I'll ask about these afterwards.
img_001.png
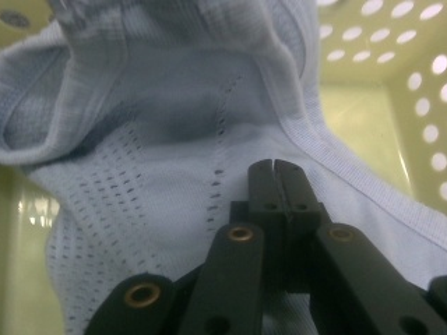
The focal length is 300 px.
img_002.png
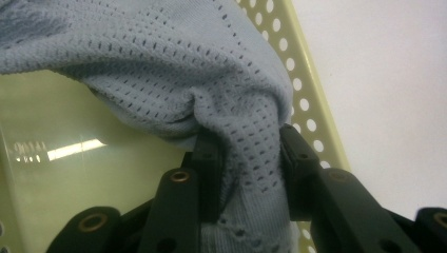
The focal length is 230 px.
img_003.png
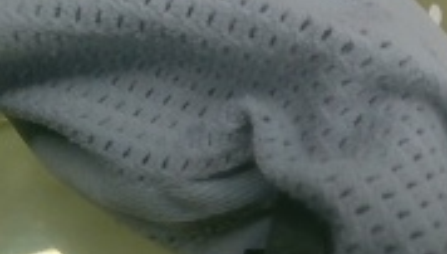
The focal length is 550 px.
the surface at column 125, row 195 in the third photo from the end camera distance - 10 centimeters
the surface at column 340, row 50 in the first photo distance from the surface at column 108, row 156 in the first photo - 12 centimeters
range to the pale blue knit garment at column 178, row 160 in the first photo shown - 11 centimeters
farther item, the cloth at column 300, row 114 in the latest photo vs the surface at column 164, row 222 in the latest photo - the surface at column 164, row 222 in the latest photo
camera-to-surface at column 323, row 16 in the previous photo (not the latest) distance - 27 centimeters
